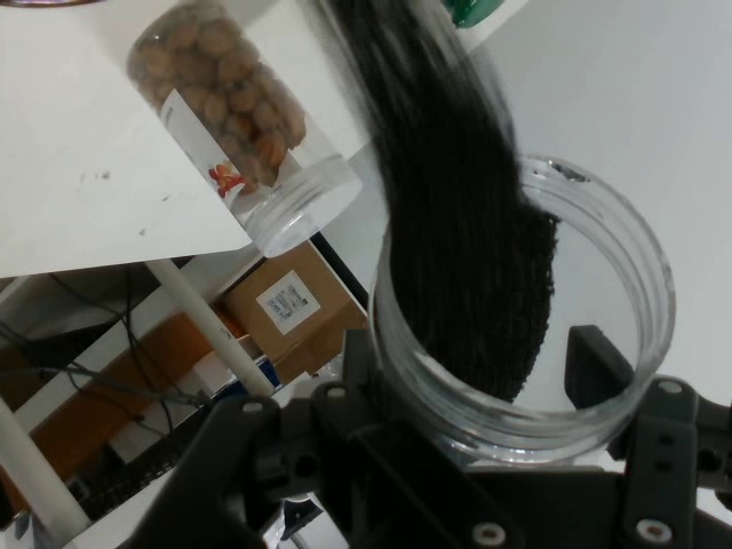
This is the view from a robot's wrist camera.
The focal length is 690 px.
(1) What's the distance between the surface at [279, 342] and the surface at [698, 350]? I need it in feet. Answer in JSON.
Solution: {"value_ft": 2.5}
(2) Distance of the surface at [270, 264] relative to the surface at [106, 496]? I need it in feet. Answer in JSON.
Solution: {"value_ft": 1.9}
(3) Is it the surface at [106, 496] or the surface at [268, 382] that's closer to the camera? Answer in JSON.
Solution: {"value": "surface at [268, 382]"}
